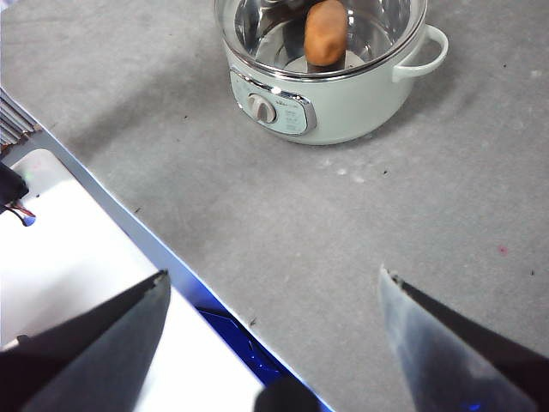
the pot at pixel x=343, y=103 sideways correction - Right 6.9 centimeters.
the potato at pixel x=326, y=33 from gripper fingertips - 41.4 centimeters.
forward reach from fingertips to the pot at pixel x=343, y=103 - 32.2 centimeters.
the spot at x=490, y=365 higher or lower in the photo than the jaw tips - Lower.
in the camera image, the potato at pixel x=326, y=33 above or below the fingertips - Above.
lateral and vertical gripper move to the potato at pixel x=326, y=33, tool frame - Right 5.6 centimeters / up 9.6 centimeters.
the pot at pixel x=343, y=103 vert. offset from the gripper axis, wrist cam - Up 2.2 centimeters.
